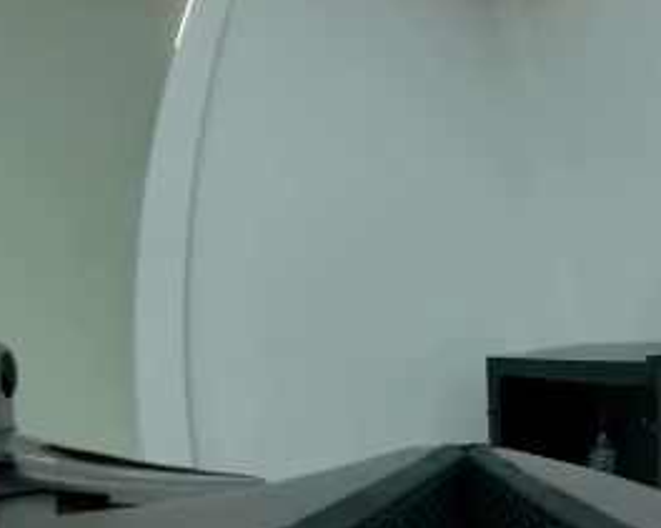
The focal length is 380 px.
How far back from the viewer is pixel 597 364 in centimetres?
43.5

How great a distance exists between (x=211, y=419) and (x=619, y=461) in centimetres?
87.3

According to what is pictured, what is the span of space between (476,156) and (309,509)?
1.158 m

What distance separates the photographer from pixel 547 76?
101.6 cm

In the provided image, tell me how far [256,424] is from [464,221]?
2.427ft

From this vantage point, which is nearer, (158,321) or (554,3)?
(158,321)

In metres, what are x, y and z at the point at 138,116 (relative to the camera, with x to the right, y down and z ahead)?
(-0.482, -0.349, 0.919)

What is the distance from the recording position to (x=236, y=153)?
87.1 cm

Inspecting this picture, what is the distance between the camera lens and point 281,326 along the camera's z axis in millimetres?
842

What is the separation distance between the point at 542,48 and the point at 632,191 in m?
0.653

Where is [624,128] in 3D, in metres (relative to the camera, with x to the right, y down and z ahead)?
(0.736, -0.369, 0.746)

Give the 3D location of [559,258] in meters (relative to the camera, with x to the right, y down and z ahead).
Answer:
(0.630, -0.014, 0.920)

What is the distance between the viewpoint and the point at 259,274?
2.778 ft

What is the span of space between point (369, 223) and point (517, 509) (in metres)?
0.883

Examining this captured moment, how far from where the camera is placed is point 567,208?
0.912m

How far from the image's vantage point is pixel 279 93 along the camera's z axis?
0.922 m

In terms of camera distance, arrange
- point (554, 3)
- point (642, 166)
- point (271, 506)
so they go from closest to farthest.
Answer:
point (271, 506), point (642, 166), point (554, 3)

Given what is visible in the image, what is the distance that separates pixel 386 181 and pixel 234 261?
1.390 feet

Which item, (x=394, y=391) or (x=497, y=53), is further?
(x=497, y=53)

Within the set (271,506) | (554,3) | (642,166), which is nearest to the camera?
(271,506)

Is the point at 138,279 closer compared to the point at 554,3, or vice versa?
the point at 138,279

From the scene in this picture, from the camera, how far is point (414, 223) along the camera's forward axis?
97.5cm

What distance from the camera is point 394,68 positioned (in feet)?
3.392
